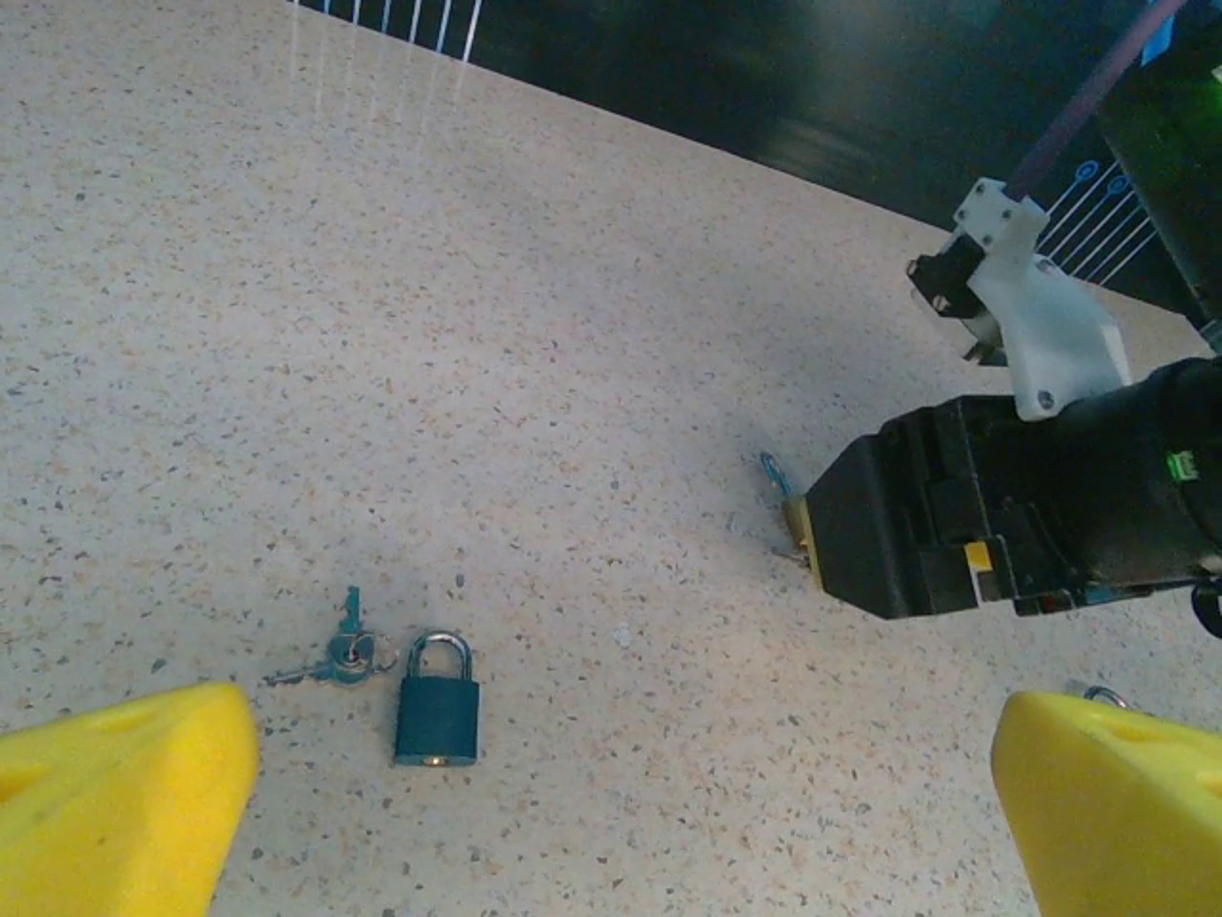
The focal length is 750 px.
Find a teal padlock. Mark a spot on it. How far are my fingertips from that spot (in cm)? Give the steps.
Where the fingertips would meet: pixel (620, 730), depth ≈ 9.3 cm
Teal padlock: pixel (436, 713), depth ≈ 22.5 cm
Forward = object depth - fingertip depth = 22.5 - 9.3 = 13.2 cm
Right of the fingertips ≈ -5.4 cm
Down from the fingertips ≈ 4.4 cm
Total distance = √(forward² + right² + down²) = √(13.2² + (-5.4)² + 4.4²) = 14.9 cm
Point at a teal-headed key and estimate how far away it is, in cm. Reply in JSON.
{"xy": [346, 648], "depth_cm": 23.5}
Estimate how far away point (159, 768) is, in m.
0.077
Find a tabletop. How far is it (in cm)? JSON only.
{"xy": [575, 383], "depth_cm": 35.3}
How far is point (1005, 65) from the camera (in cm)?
54.4
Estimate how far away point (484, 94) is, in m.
0.494
